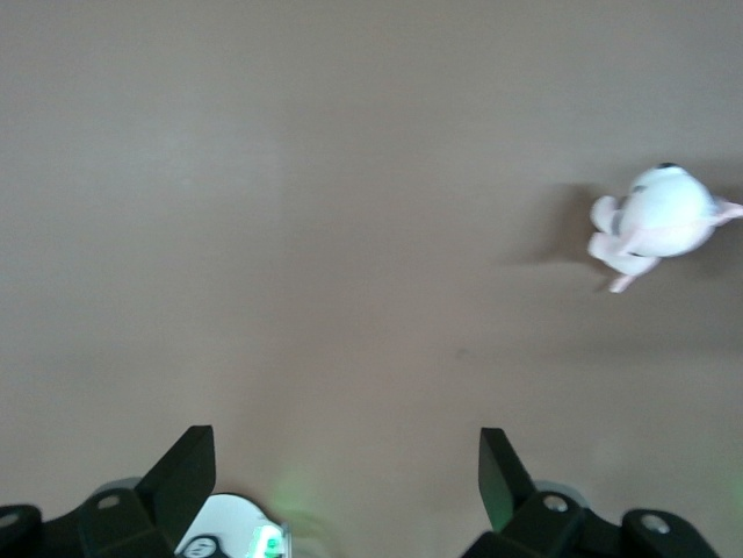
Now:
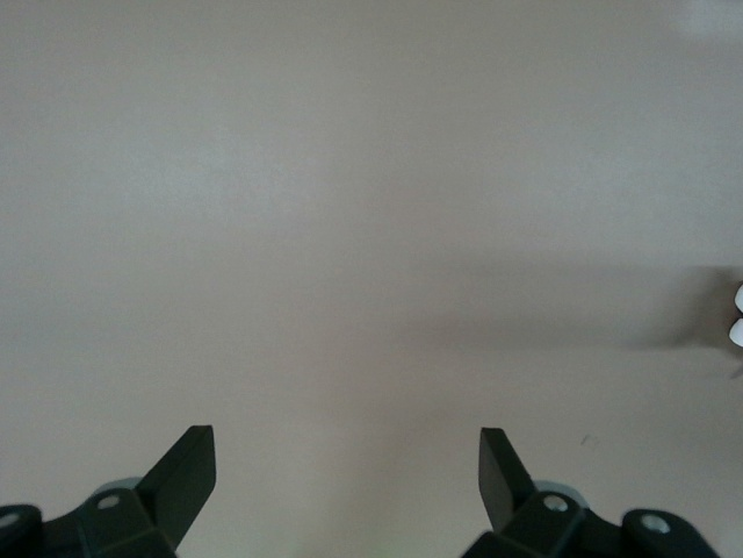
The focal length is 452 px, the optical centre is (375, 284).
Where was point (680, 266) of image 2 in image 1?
[540, 183]
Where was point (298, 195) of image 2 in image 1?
[176, 126]
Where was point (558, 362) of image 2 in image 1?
[430, 278]
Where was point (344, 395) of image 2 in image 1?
[231, 315]
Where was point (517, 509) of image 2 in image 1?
on the gripper
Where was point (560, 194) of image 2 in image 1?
[419, 117]
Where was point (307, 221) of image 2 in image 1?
[185, 150]
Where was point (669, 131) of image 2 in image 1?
[519, 54]
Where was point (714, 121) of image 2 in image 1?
[561, 43]
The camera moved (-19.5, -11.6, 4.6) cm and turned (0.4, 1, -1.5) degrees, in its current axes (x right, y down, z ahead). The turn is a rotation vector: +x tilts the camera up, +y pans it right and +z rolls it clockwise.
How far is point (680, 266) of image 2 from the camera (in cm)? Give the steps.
In image 1: (540, 183)
Lens distortion: small
Corrected for the turn = (540, 183) rotated by (-0.4, -1, 1.5) degrees = (533, 191)
Shift in x = 533 - 680 = -147 px
Pixels from centre = 533 - 375 = 158 px
Depth = (focal length * move right - pixels from centre * move ahead) / shift = (452 * (-19.5) - 158 * 4.6) / (-147) = (-8814 - 726.8) / (-147) = -9540.8 / (-147) = 64.9 cm
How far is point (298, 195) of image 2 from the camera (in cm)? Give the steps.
In image 1: (176, 126)
Lens distortion: small
Corrected for the turn = (176, 126) rotated by (-0.4, -1, 1.5) degrees = (171, 123)
Shift in x = 171 - 298 = -127 px
Pixels from centre = 171 - 375 = -204 px
Depth = (focal length * move right - pixels from centre * move ahead) / shift = (452 * (-19.5) - (-204) * 4.6) / (-127) = (-8814 - (-938.4)) / (-127) = -7875.6 / (-127) = 62.0 cm
